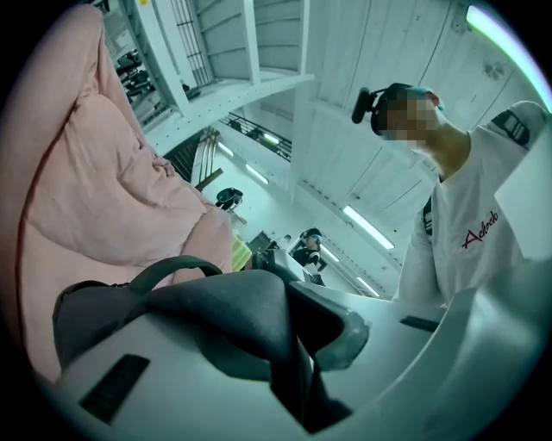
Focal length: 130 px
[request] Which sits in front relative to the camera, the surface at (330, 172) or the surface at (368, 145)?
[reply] The surface at (368, 145)
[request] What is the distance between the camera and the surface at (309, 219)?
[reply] 427 cm
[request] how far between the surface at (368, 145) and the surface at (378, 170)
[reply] 41 cm
